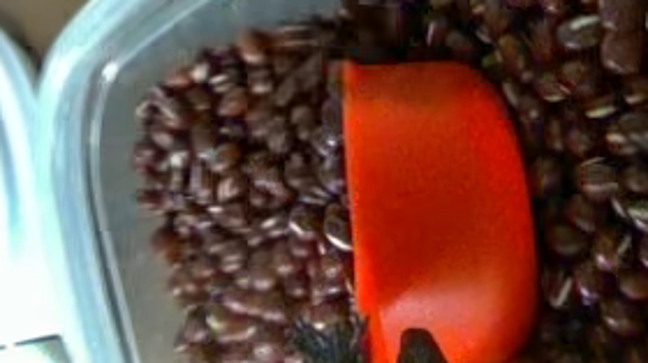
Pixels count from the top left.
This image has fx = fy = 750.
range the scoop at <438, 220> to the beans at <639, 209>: 1 in.
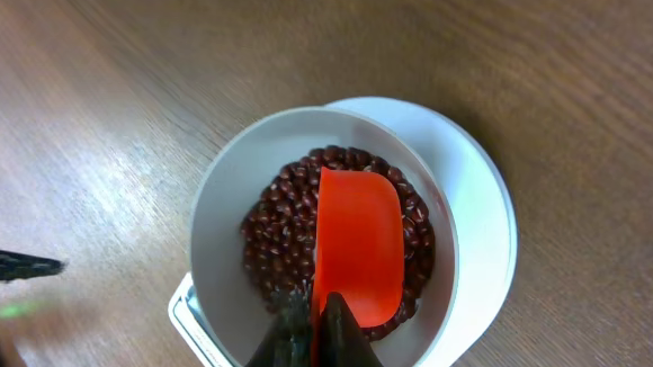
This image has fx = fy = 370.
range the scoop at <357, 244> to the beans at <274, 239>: 3 in.
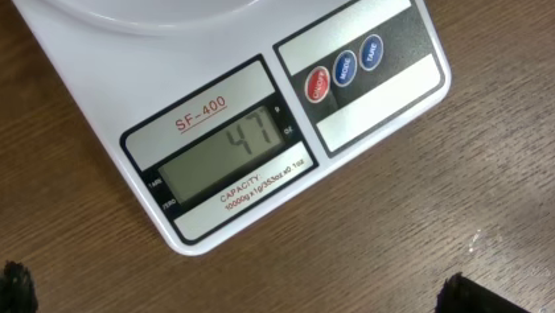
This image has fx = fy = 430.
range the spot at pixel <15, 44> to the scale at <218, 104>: 4 in.
